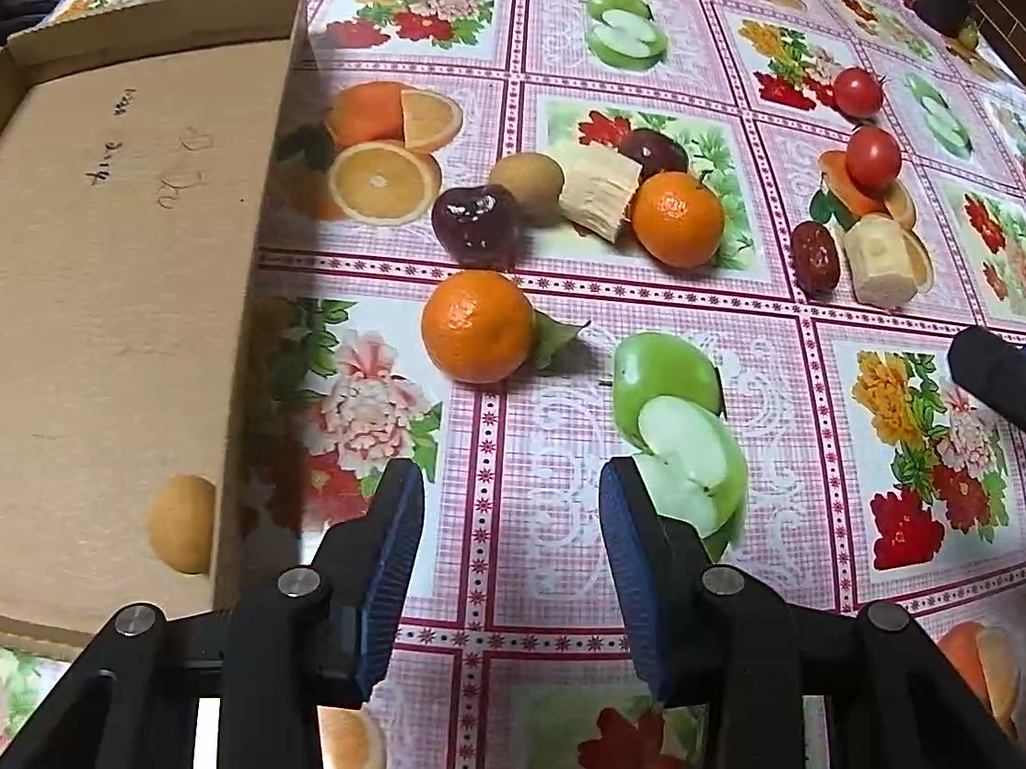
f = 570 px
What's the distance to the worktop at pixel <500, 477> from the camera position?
The depth is 168 millimeters.
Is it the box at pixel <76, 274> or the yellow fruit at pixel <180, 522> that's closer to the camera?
the yellow fruit
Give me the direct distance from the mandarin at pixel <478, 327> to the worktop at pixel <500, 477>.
About 46 millimeters, straight-line.
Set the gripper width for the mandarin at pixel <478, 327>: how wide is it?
Around 34 millimeters across.
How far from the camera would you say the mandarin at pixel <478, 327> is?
Approximately 161 millimeters.
